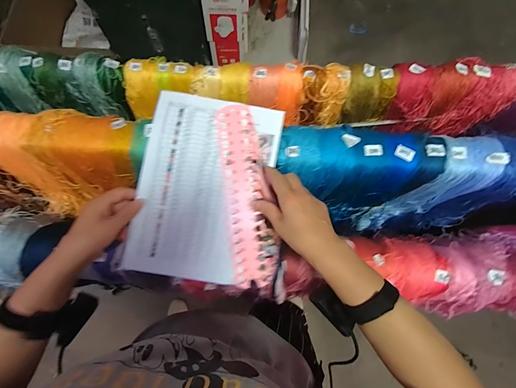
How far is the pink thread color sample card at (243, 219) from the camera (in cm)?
45.4
